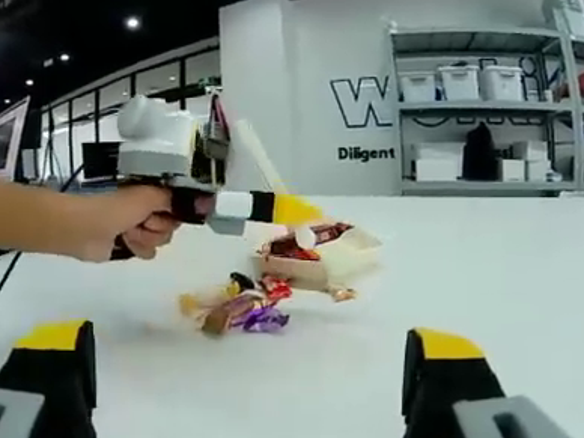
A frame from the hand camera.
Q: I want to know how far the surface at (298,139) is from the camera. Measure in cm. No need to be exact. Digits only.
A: 283
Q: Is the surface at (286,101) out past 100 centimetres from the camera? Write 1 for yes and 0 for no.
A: 1
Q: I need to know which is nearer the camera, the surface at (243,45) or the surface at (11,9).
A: surface at (11,9)
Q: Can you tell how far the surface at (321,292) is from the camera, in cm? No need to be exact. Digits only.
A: 37
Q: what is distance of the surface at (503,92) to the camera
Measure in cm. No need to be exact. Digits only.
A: 168
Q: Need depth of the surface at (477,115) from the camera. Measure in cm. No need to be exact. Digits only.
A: 220
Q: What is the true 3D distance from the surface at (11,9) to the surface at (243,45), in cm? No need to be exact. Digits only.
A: 242
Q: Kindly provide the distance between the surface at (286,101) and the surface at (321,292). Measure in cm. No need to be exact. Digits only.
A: 247
